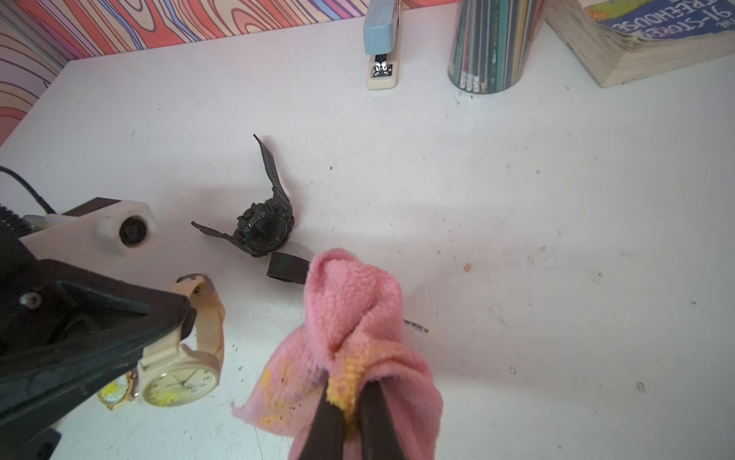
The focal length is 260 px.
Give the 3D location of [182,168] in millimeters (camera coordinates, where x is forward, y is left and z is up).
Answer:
(350, 235, 78)

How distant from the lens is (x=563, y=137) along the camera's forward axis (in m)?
0.257

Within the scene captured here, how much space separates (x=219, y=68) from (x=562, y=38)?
0.494 meters

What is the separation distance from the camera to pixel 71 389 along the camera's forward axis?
105mm

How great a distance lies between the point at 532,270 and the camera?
21.3cm

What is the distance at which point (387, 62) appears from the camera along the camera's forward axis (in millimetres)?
330

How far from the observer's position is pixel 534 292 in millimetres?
207

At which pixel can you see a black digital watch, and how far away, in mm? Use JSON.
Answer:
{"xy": [264, 229], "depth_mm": 249}

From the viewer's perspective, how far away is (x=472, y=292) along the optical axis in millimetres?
215

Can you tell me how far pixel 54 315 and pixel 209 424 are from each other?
0.146 m

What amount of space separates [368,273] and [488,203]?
19.7 cm

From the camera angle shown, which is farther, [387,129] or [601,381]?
[387,129]

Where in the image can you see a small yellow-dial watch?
[113, 393]

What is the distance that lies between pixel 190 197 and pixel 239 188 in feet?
0.219

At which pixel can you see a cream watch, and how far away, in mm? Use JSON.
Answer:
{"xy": [180, 383], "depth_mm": 119}

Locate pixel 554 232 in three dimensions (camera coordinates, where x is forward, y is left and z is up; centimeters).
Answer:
(22.2, -17.2, -0.2)

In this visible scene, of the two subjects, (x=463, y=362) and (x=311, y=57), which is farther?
(x=311, y=57)

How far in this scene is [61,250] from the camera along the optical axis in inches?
6.16

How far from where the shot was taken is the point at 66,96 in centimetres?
50.3

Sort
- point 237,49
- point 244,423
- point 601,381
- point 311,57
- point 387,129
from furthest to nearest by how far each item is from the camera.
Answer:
point 237,49, point 311,57, point 387,129, point 244,423, point 601,381

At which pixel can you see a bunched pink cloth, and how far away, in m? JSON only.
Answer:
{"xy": [349, 306], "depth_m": 0.085}
